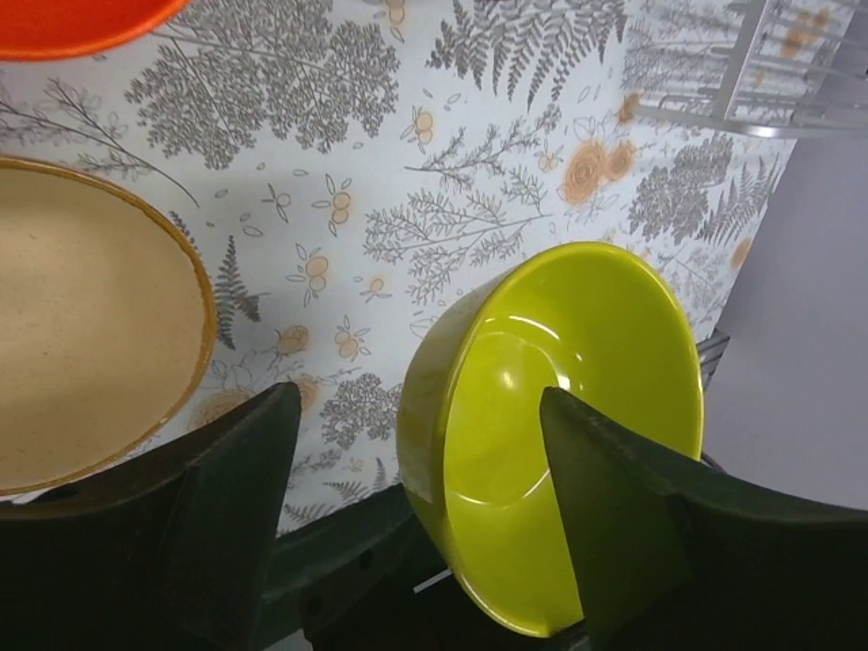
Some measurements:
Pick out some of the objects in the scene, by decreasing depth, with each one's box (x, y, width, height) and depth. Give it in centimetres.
1. metal dish rack: [635, 0, 233, 138], 47.7 cm
2. beige oval dish: [0, 156, 216, 339], 20.8 cm

